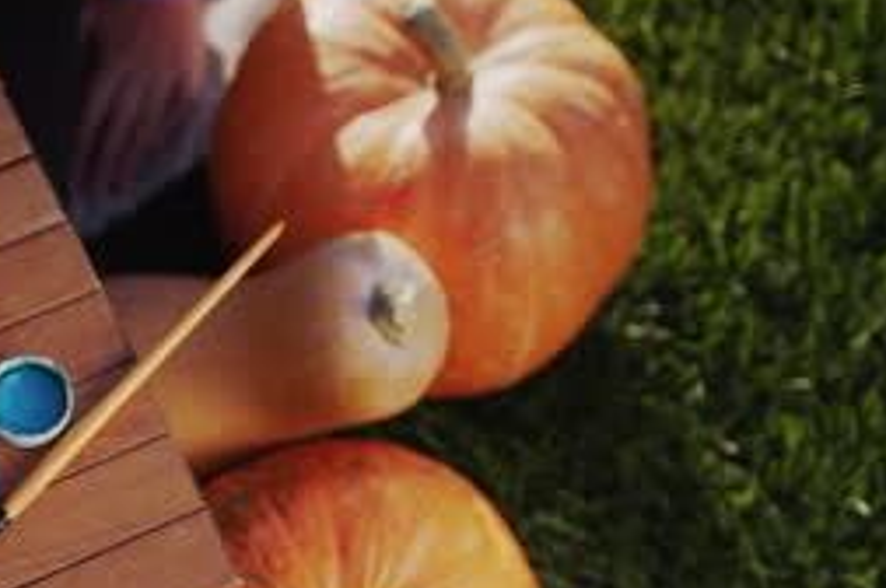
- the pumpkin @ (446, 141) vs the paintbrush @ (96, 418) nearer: paintbrush
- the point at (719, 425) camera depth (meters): 1.41
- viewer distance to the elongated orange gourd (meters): 1.21
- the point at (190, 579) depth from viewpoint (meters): 1.04
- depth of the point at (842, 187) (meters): 1.47
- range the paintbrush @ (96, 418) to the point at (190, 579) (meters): 0.08
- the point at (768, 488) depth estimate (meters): 1.39
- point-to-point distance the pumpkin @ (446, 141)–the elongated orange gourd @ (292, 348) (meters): 0.14
